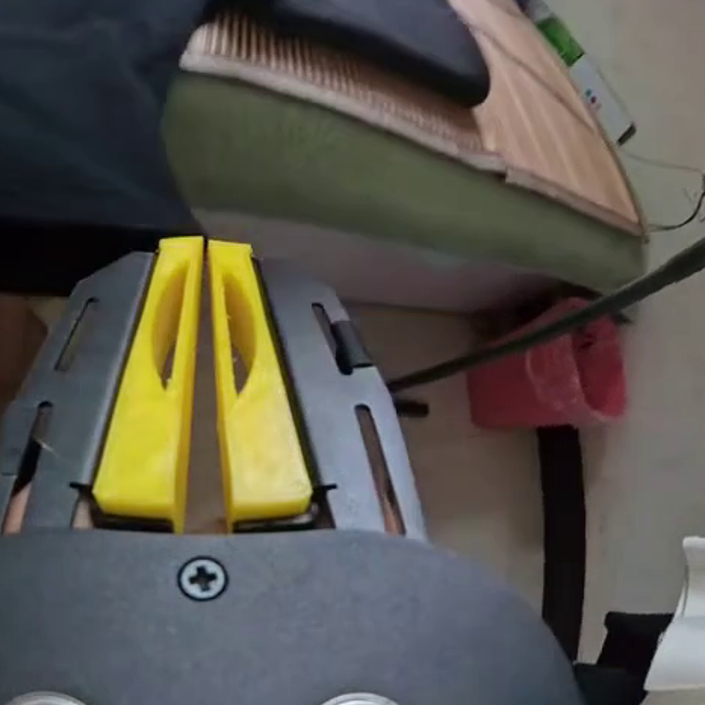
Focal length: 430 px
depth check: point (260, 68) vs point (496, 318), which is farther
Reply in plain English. That's point (496, 318).
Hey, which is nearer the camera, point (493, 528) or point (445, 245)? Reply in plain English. Point (445, 245) is nearer.
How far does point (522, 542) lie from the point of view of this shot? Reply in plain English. Its depth is about 4.2 feet.
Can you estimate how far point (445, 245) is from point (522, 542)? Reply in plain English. roughly 3.6 feet
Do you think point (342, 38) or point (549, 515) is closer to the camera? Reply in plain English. Point (342, 38).
